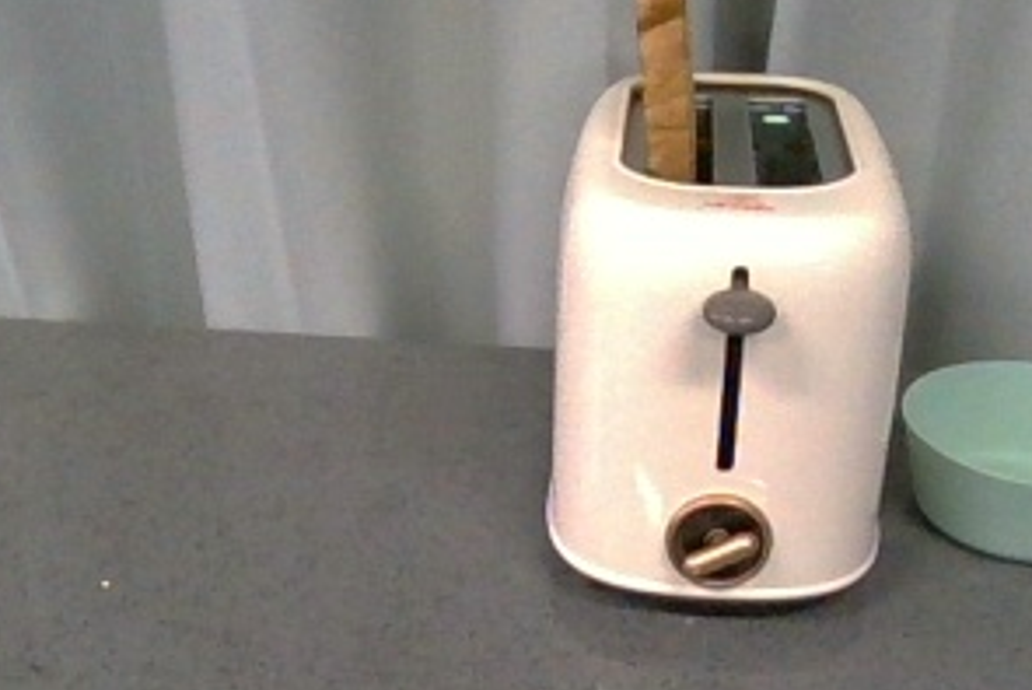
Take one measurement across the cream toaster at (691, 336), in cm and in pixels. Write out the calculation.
Real size ~ 12.5 cm
Edge pixels: (556, 330), (902, 347)
Size in pixels = sqrt((902 - 556)**2 + (347 - 330)**2) = 346 px
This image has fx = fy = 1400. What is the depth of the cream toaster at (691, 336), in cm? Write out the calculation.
Depth = focal length * real size / size in pixels = 1400 * 12.5 / 346 = 50.6 cm
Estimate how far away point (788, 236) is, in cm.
47.6
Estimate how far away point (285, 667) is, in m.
0.527
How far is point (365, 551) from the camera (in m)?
0.599
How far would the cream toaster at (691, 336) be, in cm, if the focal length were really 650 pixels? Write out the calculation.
Depth = focal length * real size / size in pixels = 650 * 12.5 / 346 = 23.5 cm
